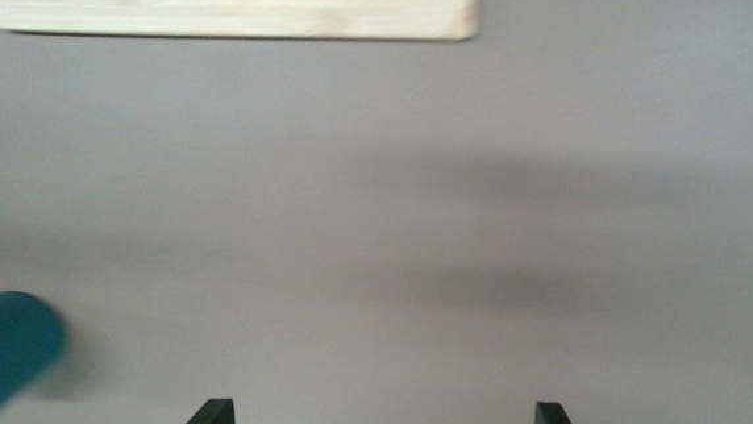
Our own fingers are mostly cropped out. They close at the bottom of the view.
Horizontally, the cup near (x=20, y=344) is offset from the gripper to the left.
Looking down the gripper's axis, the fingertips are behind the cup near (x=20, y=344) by 215 millimeters.
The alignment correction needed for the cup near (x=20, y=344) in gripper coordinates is 292 millimeters left and 53 millimeters down.
